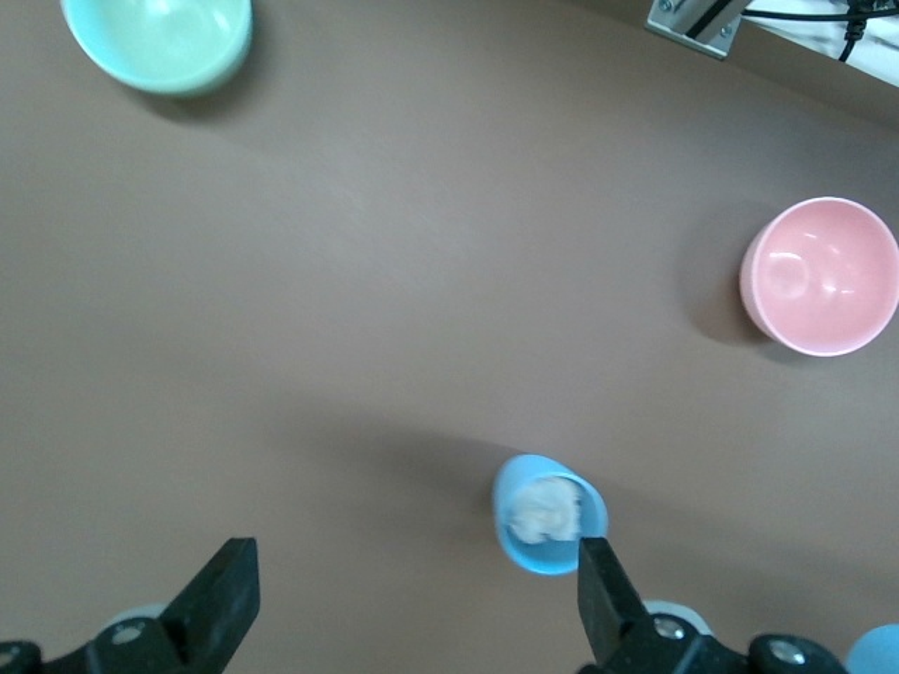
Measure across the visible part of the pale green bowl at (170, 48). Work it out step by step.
Actual span ≈ 12.2 cm
Edges: (83, 47), (247, 47)
Span in the image = 247 − 83 = 164 px
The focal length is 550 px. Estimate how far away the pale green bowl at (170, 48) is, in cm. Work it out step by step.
Distance from the camera = focal length × actual span / span in the image = 550 × 12.2 / 164 = 40.9 cm
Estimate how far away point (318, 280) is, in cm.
48.5
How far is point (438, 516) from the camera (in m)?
0.502
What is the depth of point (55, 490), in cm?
48.0
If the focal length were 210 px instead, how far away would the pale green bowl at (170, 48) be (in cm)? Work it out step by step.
Distance from the camera = focal length × actual span / span in the image = 210 × 12.2 / 164 = 15.6 cm
